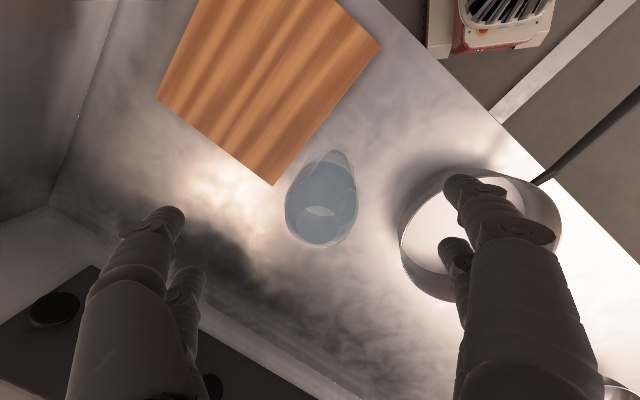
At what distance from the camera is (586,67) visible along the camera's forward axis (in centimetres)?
116.9

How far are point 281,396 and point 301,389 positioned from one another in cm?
7.6

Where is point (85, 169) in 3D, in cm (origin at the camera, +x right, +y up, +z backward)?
(-57.9, 7.5, -61.7)

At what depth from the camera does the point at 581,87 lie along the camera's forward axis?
1.201m

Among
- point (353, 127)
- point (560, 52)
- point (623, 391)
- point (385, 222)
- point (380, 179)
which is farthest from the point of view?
point (560, 52)

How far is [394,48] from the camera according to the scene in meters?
0.461

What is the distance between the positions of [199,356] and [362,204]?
1.844ft

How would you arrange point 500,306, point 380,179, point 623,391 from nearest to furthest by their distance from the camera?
point 500,306 → point 380,179 → point 623,391

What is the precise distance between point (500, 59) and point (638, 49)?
1.907 feet

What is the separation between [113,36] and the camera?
1.627ft

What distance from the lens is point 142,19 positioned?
1.575ft

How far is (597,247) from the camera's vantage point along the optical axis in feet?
1.887

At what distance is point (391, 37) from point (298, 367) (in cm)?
91.9

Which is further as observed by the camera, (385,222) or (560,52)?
(560,52)

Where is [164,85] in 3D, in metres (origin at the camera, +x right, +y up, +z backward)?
(-0.313, 0.230, -0.502)

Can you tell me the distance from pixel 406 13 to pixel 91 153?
4.353 feet

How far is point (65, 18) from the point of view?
1.364ft

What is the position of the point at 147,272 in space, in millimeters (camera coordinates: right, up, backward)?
(-52, -22, -75)

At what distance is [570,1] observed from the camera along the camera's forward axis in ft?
3.555

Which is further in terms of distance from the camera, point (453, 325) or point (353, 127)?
point (453, 325)

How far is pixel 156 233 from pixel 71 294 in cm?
64.3

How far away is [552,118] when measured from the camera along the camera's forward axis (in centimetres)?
126.3

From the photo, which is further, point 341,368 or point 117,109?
point 341,368
